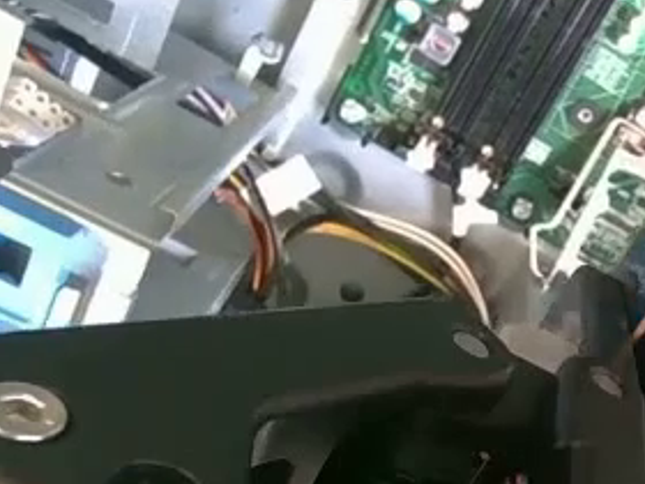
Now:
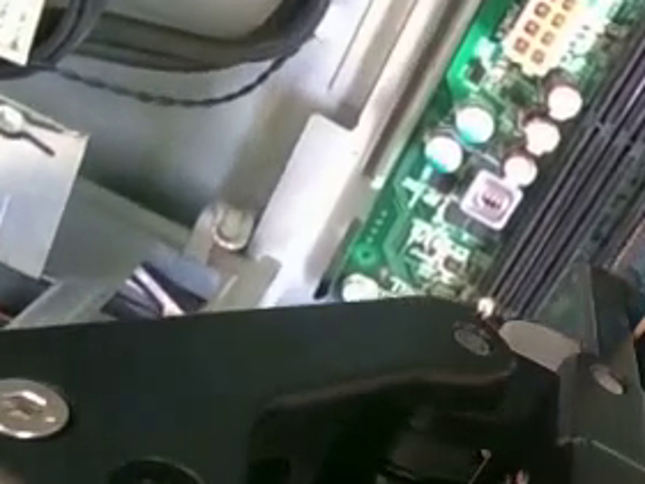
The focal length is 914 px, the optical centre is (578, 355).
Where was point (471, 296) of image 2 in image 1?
[427, 117]
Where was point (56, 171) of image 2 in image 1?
[167, 1]
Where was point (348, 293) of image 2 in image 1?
[344, 113]
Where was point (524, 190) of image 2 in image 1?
[460, 36]
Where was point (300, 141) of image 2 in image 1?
[313, 6]
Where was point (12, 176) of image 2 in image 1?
[140, 3]
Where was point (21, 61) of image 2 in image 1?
out of view
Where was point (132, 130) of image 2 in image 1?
out of view
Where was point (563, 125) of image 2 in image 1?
out of view
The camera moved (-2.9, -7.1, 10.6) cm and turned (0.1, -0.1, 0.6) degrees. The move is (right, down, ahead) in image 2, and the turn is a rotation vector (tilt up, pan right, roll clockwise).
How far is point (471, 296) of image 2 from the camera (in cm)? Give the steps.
Same point in image 1: (427, 117)
Lens distortion: small
Corrected for the turn = (427, 117) rotated by (-0.1, 0.1, -0.6) degrees = (426, 120)
Parallax in y = 120 - 296 = -176 px
Pixels from centre = 120 - 355 = -235 px
Depth = (focal length * move down - pixels from centre * move ahead) / parallax = (914 * (-7.1) - (-235) * 10.6) / (-176) = (-6489.4 - (-2491)) / (-176) = -3998.4 / (-176) = 22.7 cm
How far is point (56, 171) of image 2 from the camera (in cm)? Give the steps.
Same point in image 1: (167, 1)
Lens distortion: small
Corrected for the turn = (167, 1) rotated by (-0.1, 0.1, -0.6) degrees = (166, 7)
Parallax in y = 7 - 171 = -164 px
Pixels from centre = 7 - 355 = -348 px
Depth = (focal length * move down - pixels from centre * move ahead) / parallax = (914 * (-7.1) - (-348) * 10.6) / (-164) = (-6489.4 - (-3688.8)) / (-164) = -2800.6 / (-164) = 17.1 cm
